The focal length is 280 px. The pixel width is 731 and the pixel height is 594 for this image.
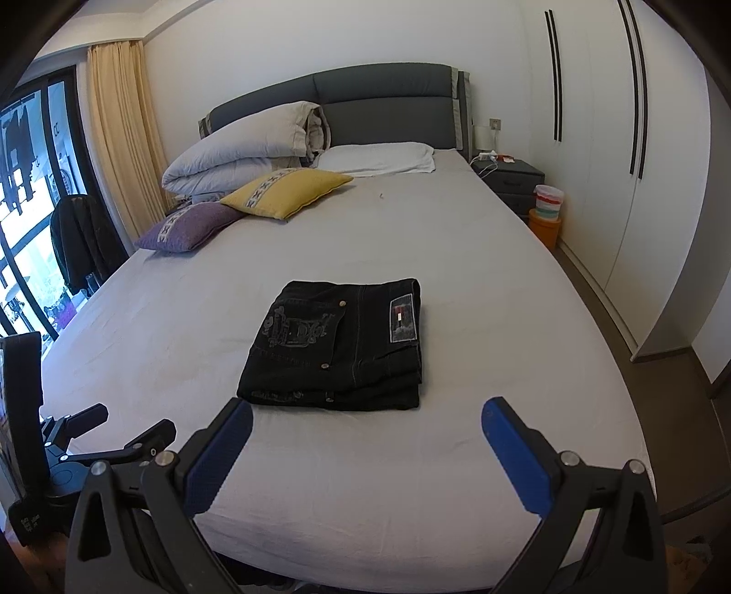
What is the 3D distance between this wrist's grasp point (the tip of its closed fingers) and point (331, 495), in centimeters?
22.8

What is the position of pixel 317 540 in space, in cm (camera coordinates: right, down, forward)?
(-5.2, 24.3, 23.6)

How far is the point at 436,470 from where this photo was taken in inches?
11.32

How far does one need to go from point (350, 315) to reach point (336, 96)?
5.973 feet

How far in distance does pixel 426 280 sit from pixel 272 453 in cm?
43.2

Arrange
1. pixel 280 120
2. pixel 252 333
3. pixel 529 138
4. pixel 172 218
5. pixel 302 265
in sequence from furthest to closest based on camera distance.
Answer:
pixel 529 138, pixel 280 120, pixel 172 218, pixel 302 265, pixel 252 333

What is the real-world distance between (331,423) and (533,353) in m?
0.33

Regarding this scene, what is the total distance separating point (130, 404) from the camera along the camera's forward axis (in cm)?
38.8

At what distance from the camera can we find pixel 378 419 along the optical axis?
1.150ft

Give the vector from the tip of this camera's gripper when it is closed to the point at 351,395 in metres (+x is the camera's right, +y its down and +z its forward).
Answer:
(-0.018, 0.065, 0.233)

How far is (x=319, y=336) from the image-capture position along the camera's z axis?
420 millimetres

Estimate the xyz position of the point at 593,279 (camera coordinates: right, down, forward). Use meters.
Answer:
(1.355, -0.232, 1.244)

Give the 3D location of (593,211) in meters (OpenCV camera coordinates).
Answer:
(1.325, -0.618, 1.134)

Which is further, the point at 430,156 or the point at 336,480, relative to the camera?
the point at 430,156

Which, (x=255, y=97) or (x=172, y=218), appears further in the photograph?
(x=255, y=97)

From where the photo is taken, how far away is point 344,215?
0.90 meters

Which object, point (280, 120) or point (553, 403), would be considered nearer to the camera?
point (553, 403)

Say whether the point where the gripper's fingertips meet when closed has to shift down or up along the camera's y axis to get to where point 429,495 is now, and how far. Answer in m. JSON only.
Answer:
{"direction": "down", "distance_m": 0.162}

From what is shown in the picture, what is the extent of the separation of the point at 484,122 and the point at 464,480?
2297 millimetres

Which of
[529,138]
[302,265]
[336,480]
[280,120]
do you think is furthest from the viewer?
[529,138]

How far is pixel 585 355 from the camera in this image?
36.8 cm

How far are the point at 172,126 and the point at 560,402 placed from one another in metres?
2.90

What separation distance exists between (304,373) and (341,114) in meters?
1.86

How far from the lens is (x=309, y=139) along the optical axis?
4.757 ft

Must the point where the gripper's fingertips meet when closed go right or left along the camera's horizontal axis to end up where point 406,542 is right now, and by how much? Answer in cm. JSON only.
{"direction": "right", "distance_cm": 4.4}

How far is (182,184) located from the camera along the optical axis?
1.33m

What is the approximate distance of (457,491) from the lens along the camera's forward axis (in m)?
0.26
